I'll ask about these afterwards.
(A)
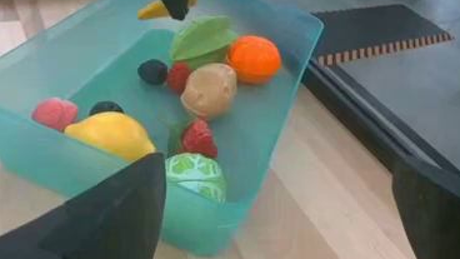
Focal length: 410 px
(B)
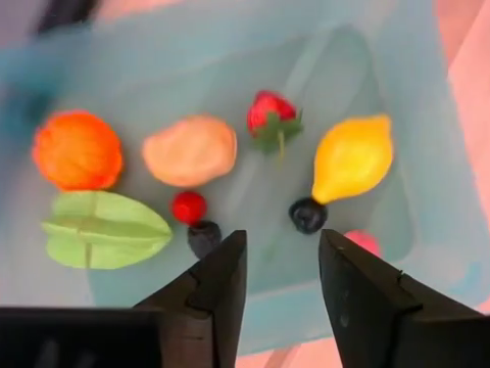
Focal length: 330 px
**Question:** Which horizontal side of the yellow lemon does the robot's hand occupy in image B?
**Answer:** Left.

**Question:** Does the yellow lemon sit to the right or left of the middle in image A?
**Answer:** Left.

